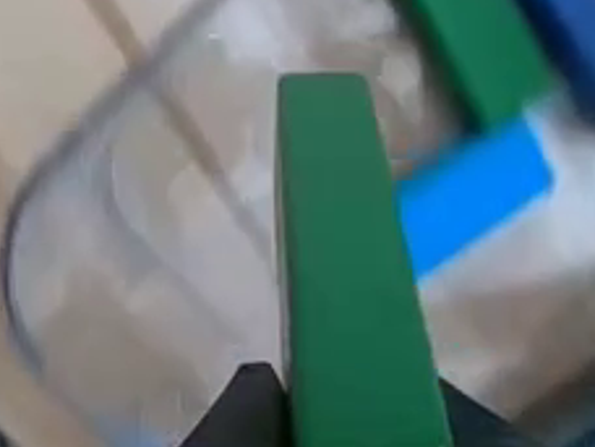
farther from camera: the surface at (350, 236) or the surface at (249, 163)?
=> the surface at (249, 163)
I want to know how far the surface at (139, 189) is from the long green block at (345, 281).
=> approx. 15.8 centimeters
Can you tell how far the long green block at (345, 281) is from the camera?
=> approx. 9.5 centimeters
